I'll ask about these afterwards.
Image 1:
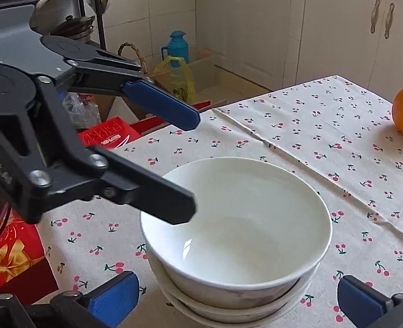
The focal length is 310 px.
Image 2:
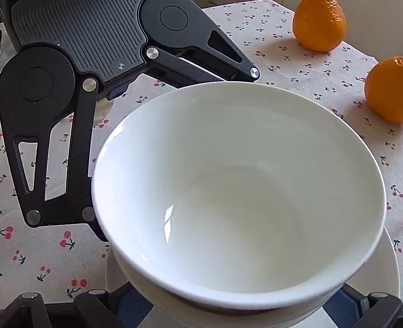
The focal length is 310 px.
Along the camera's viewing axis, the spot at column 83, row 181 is 14 cm out.
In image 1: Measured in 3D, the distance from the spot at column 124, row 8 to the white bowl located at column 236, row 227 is 174 cm.
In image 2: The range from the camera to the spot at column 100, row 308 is 8 cm.
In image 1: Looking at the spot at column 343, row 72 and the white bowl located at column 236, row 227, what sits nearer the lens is the white bowl located at column 236, row 227.
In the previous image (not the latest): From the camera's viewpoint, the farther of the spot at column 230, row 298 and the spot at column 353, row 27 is the spot at column 353, row 27.
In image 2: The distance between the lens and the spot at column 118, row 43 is 15 cm.
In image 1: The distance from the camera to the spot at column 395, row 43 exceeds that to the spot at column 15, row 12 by 75 cm.
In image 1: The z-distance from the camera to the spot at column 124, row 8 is 158 cm.
